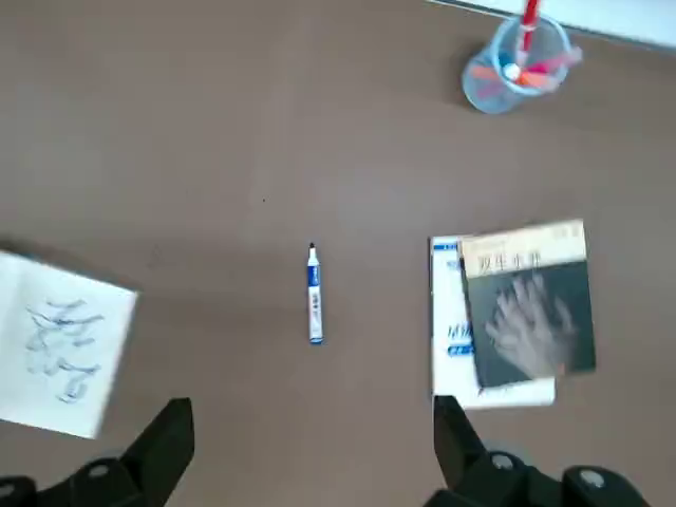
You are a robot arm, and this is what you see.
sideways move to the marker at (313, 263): Left 2.8 cm.
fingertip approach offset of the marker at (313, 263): 39.1 cm.
